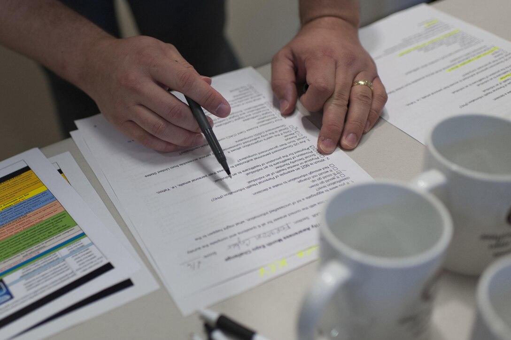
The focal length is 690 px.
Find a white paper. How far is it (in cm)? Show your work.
Pixel: (221, 207)
Edges: (127, 212), (362, 171)
Apparent span = √((362 − 127)² + (212 − 171)²) = 239 px
Physical span ≈ 21.5 cm
Distance = focal length × physical span ÷ apparent span = 690 × 21.5 ÷ 239 = 62.1 cm
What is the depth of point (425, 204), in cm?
47.0
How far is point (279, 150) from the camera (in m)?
0.667
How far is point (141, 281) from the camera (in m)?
0.551
